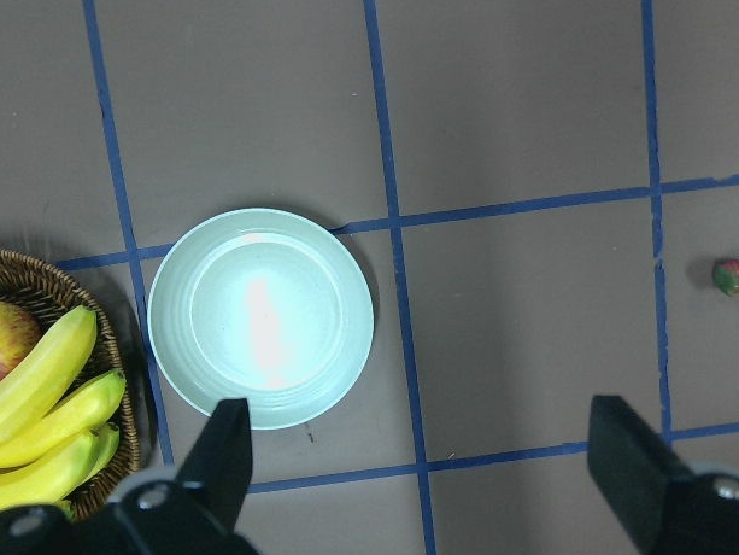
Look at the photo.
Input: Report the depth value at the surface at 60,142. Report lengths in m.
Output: 0.496 m.
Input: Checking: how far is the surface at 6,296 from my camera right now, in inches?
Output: 20.0 in.
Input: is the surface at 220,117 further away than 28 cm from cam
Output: Yes.
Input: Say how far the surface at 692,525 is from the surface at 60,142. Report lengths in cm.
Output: 54.2 cm.
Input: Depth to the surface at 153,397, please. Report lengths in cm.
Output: 53.1 cm.
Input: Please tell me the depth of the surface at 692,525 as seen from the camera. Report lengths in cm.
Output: 8.8 cm.
